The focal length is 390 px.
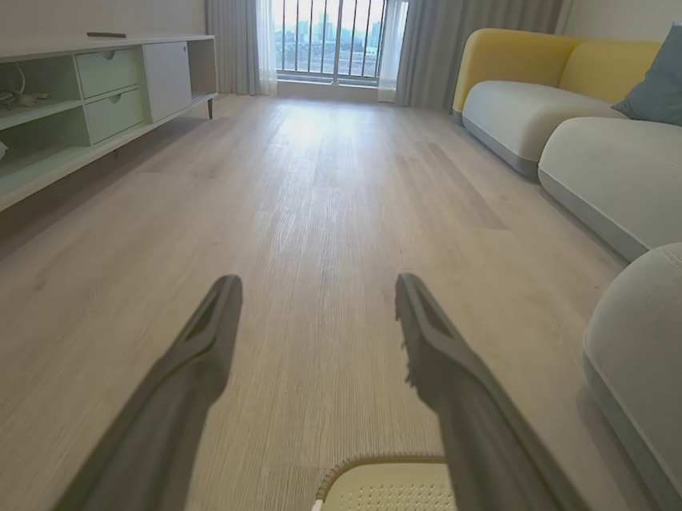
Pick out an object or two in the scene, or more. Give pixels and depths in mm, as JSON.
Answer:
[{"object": "low pale TV cabinet", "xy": [21, 115], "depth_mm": 955}, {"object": "yellow-backed sofa", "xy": [660, 155], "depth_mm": 1109}]

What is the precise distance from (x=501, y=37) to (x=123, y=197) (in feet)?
8.273

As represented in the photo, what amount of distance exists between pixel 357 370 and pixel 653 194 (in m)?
0.969

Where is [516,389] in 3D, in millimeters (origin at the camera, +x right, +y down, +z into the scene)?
(339, 259, 773)

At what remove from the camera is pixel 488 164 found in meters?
2.080

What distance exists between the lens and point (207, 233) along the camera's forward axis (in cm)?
120.7

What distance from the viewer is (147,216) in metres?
1.270

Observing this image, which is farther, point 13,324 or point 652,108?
point 652,108

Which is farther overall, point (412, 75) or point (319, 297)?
point (412, 75)

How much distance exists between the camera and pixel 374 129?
8.534 ft

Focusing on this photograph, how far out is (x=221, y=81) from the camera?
328.2cm

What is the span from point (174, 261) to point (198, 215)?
0.960 ft

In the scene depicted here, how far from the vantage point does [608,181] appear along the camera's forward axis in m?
1.270

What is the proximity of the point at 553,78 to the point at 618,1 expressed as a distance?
674 millimetres

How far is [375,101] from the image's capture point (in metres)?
3.557

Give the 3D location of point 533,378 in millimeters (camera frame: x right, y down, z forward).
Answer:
(384, 246, 799)

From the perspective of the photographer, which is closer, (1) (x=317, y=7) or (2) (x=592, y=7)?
(2) (x=592, y=7)

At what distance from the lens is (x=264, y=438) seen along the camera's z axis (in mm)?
644
